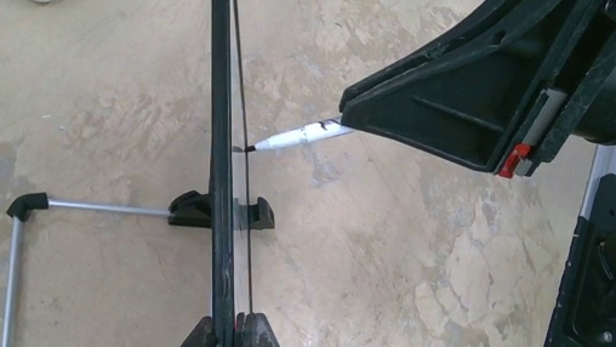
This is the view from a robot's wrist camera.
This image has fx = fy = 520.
Projected onto the approach axis, the distance from the fingertips to the marker at pixel [325, 129] comes to 15.0 centimeters.
The side of the gripper that the marker at pixel [325, 129] is on is the right.
